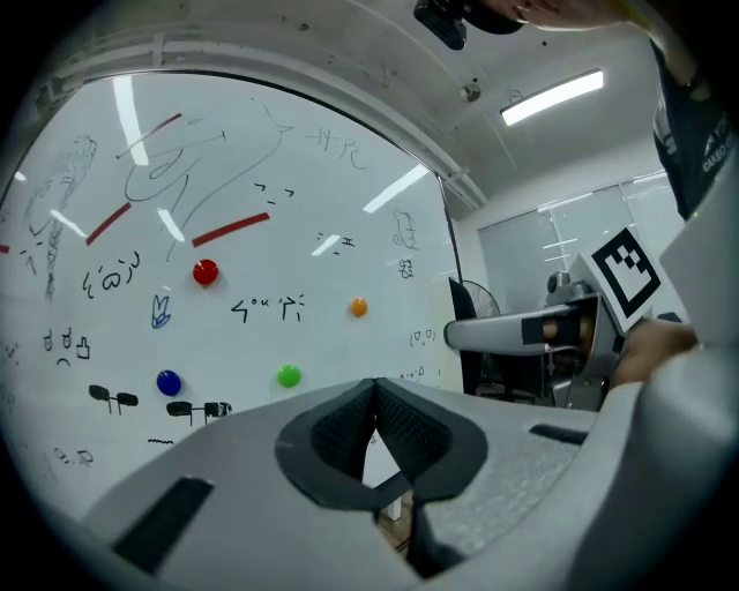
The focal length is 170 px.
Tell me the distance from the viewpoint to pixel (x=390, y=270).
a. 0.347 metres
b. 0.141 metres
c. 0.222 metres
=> a
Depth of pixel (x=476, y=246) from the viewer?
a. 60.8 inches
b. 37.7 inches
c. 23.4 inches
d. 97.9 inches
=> d
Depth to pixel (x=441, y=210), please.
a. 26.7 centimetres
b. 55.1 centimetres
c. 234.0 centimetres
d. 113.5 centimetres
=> b
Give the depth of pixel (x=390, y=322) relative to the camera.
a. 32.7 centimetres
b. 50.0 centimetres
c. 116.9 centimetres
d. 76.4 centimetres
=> a
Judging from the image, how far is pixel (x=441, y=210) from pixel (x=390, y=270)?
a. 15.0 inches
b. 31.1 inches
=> a
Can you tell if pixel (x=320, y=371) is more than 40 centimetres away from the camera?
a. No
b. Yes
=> a
